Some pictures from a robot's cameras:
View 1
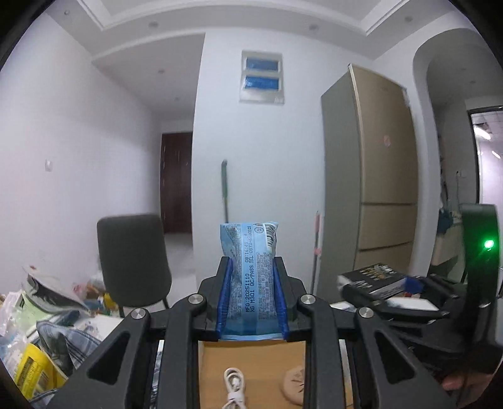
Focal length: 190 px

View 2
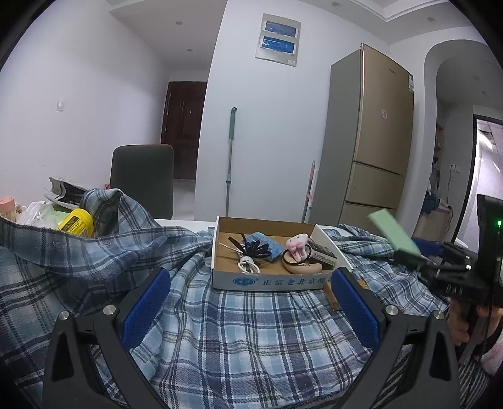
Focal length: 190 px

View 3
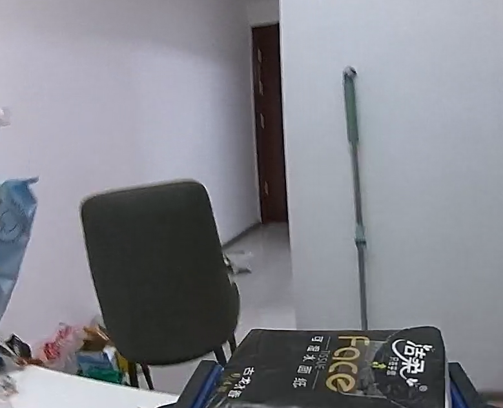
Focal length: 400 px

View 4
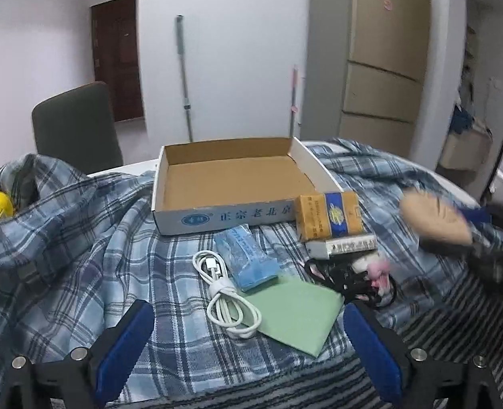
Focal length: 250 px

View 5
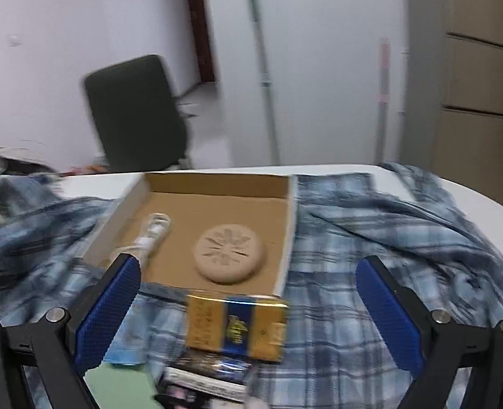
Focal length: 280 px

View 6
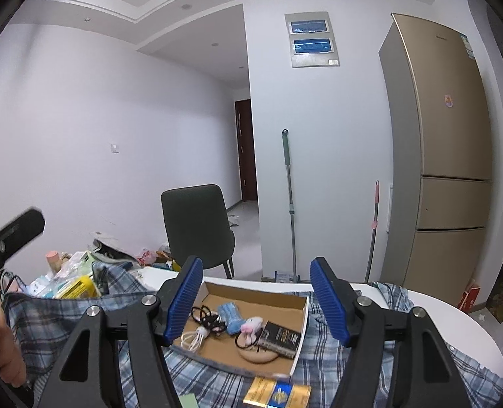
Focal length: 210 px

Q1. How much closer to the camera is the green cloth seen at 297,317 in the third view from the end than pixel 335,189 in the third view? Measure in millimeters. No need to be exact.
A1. 1091

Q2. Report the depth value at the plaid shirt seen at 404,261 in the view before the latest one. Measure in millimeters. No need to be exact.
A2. 290

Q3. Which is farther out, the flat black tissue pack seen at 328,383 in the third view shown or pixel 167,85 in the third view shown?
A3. pixel 167,85 in the third view shown

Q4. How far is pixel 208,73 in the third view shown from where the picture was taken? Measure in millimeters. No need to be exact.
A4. 3383

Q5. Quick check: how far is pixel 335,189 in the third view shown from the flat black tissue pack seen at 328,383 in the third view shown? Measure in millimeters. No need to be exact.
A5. 1226

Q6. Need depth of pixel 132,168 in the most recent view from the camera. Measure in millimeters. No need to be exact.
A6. 1826

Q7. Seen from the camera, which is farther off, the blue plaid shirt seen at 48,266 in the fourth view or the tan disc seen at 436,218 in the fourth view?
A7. blue plaid shirt

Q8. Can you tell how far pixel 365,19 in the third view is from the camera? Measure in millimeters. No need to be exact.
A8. 1153

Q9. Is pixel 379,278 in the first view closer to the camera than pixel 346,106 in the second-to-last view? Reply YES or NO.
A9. YES.

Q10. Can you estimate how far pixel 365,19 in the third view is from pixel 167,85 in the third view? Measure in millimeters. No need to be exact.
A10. 1985

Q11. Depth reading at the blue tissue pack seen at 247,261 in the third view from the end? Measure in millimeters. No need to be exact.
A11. 224

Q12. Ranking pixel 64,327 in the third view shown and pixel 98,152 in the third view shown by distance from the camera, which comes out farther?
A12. pixel 98,152 in the third view shown

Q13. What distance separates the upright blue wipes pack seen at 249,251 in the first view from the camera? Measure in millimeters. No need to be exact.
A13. 116

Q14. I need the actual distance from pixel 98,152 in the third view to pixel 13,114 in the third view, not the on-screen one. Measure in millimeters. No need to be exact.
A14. 653

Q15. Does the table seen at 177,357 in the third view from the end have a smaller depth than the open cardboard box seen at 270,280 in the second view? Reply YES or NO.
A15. YES.

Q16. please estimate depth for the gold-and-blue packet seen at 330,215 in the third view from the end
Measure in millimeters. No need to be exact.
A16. 284

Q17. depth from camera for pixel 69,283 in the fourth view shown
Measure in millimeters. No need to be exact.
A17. 210

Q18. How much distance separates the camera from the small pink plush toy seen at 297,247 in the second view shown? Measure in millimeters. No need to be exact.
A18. 348

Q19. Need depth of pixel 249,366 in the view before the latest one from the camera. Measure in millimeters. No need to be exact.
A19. 203

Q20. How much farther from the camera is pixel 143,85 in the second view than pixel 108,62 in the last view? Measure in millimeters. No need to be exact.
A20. 957

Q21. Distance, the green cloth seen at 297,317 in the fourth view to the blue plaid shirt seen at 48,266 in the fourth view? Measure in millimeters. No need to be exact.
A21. 276

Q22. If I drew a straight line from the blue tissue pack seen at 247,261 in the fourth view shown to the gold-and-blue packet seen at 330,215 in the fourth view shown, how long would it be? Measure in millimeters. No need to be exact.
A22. 122

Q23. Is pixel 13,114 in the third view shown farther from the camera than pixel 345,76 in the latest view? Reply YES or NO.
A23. YES.

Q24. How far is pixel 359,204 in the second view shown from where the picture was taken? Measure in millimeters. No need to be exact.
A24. 1098

